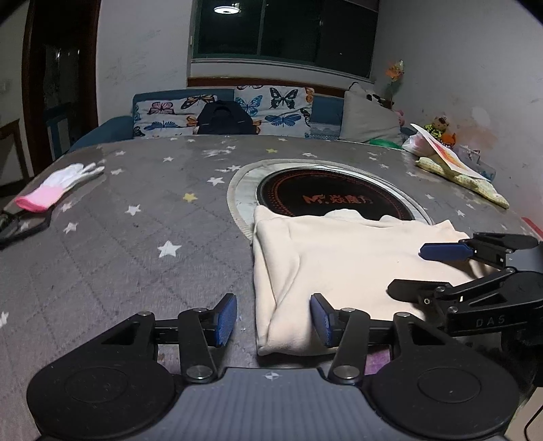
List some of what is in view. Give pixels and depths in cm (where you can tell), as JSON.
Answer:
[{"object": "butterfly-print sofa", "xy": [274, 108], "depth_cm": 166.8}, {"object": "cream garment", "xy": [339, 261], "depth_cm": 20.5}, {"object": "paper", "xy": [446, 154]}, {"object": "round black cooktop", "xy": [329, 198], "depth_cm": 35.7}]

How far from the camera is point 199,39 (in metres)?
1.886

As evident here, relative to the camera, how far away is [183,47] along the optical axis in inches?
56.40

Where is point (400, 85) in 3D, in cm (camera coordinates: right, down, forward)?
(131.3, -157.4, 199.6)

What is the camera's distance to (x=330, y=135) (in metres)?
1.929

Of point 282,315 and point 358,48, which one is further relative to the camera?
point 358,48

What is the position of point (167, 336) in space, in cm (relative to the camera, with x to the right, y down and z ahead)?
(-4.2, 3.9, 9.0)

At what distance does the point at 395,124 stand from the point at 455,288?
224.9 cm

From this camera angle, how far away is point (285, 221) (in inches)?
9.55

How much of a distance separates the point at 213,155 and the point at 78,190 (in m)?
0.256

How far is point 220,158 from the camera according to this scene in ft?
1.445

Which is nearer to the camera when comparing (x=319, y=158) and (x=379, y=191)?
(x=379, y=191)

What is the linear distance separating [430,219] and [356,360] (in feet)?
1.202

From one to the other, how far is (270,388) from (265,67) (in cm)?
261.8

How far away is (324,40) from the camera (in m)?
2.131

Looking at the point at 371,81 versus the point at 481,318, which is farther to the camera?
the point at 371,81

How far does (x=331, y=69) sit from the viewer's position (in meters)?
2.346

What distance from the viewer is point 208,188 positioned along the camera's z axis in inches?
13.34
